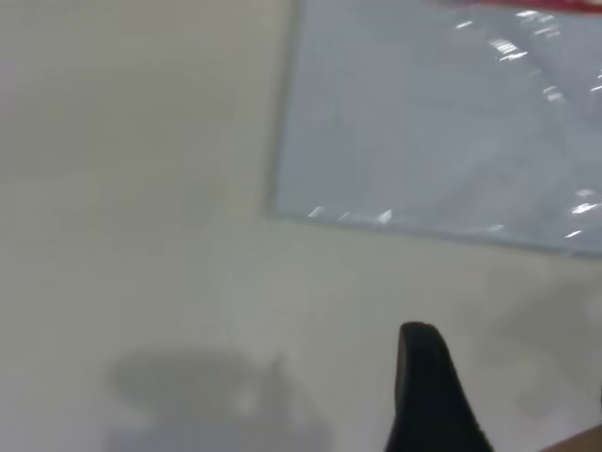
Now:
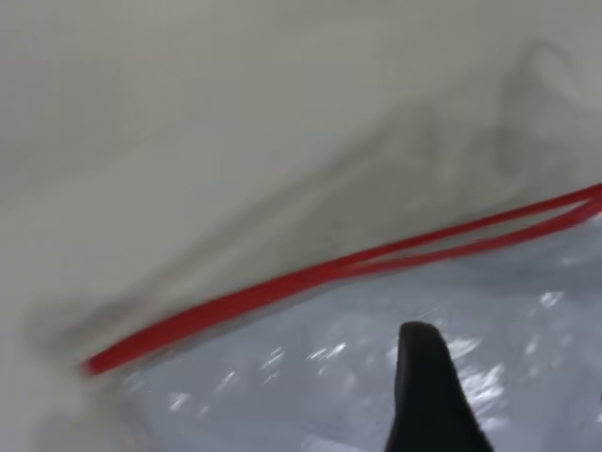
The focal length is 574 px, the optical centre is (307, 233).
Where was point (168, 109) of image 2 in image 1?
[270, 22]
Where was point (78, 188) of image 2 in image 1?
[206, 65]
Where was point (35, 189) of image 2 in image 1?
[180, 62]
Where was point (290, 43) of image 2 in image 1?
out of view
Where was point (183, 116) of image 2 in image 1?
[279, 28]
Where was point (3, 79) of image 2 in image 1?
out of view
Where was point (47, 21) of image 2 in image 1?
out of view
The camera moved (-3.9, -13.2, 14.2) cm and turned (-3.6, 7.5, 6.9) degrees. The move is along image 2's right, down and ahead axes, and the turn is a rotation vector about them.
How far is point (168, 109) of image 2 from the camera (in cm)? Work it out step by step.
Match in image 1: (270, 22)
Lens distortion: small
With the camera's turn undone = (270, 22) rotated by (3.6, -7.5, -6.9) degrees = (163, -14)
Shift in y = -14 - 109 = -123 px
Pixels from centre = -14 - 233 = -247 px
Depth = (focal length * move down - pixels from centre * move ahead) / shift = (574 * (-13.2) - (-247) * 14.2) / (-123) = (-7576.8 - (-3507.4)) / (-123) = -4069.4 / (-123) = 33.1 cm
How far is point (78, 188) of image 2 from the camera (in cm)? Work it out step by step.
Match in image 1: (206, 65)
Lens distortion: small
With the camera's turn undone = (206, 65) rotated by (3.6, -7.5, -6.9) degrees = (100, 37)
Shift in y = 37 - 188 = -151 px
Pixels from centre = 37 - 233 = -196 px
Depth = (focal length * move down - pixels from centre * move ahead) / shift = (574 * (-13.2) - (-196) * 14.2) / (-151) = (-7576.8 - (-2783.2)) / (-151) = -4793.6 / (-151) = 31.7 cm
